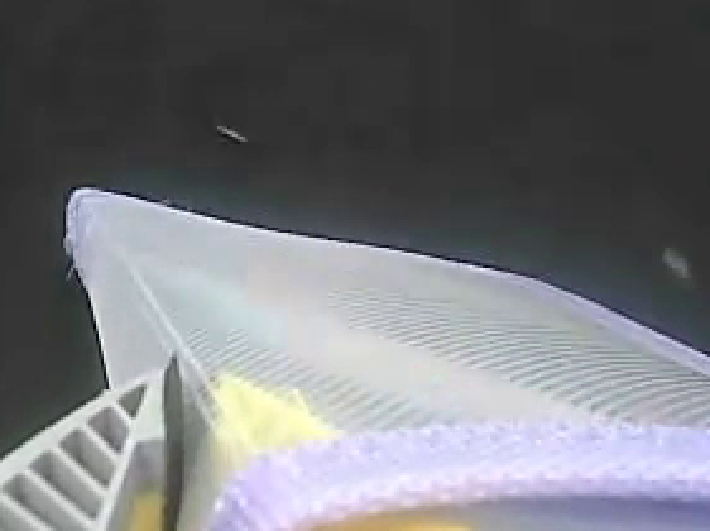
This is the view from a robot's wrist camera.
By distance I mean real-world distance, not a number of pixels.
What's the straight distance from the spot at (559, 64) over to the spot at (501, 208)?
0.060 metres
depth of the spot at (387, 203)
0.333 metres
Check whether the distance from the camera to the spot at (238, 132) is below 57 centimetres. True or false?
true
